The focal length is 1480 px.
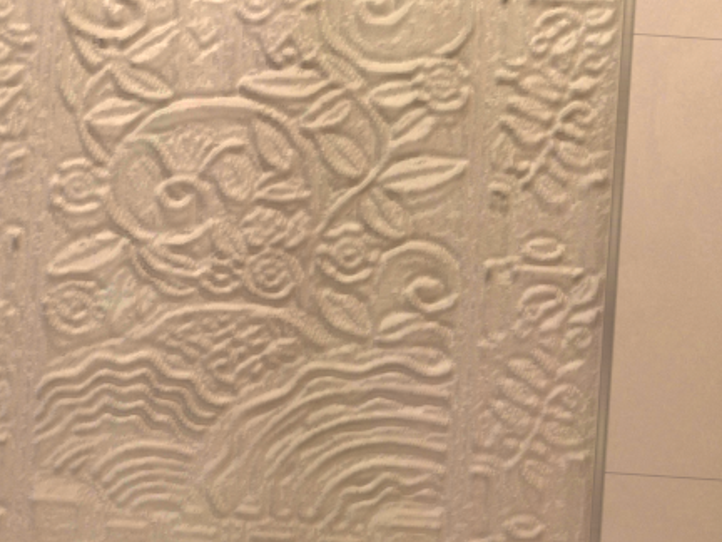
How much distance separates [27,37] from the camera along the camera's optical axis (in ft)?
7.21

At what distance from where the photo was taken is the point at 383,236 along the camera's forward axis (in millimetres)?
2183

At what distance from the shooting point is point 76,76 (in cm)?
220

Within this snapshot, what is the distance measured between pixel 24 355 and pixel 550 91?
0.87 metres

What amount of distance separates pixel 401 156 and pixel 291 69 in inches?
8.2

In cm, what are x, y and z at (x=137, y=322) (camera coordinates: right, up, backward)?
(-33, -8, -220)

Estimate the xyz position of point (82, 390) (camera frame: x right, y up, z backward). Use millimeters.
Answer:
(-409, -176, -2195)

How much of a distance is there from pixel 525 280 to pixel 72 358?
68cm

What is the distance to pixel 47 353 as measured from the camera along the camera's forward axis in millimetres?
2201

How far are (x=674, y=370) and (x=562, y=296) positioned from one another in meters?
0.19

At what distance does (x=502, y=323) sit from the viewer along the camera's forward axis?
2180 mm

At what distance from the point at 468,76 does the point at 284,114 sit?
0.91 feet

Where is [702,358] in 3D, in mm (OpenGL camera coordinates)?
(498, -128, -2144)

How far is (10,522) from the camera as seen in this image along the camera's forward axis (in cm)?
220

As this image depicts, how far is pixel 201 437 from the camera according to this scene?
7.20 feet

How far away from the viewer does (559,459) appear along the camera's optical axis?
218 centimetres

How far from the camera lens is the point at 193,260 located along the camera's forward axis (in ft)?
7.21

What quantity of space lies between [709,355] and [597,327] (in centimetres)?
17
